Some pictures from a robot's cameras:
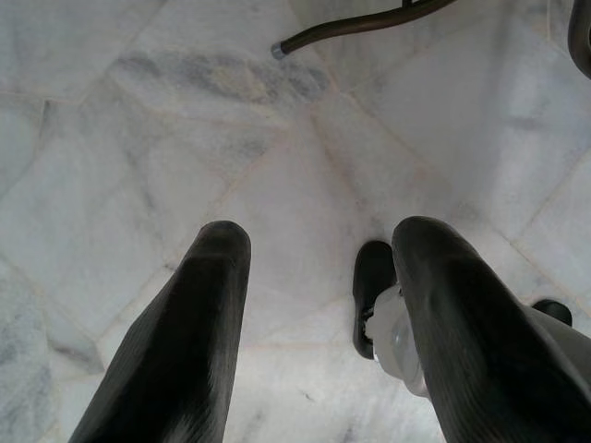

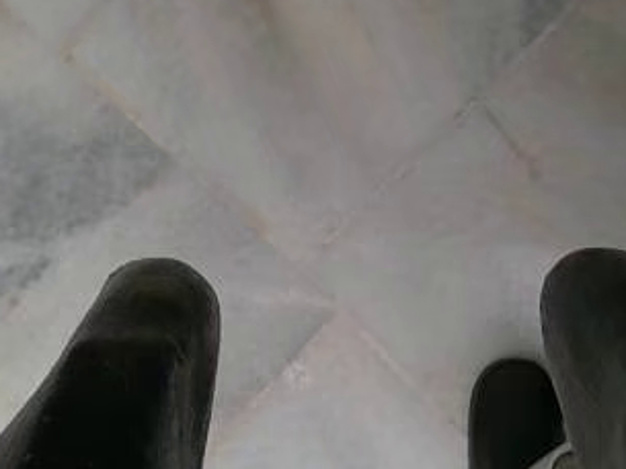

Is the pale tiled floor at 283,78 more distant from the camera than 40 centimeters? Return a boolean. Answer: true
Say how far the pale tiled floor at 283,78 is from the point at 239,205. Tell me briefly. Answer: Just about 10.7 centimeters.
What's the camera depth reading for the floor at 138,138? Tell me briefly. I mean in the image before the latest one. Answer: That's 68.4 centimeters.
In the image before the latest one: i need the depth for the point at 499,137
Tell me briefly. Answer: Approximately 63.4 centimeters.
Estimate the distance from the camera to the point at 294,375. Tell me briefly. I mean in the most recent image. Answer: The point at 294,375 sits about 66.9 centimeters away.
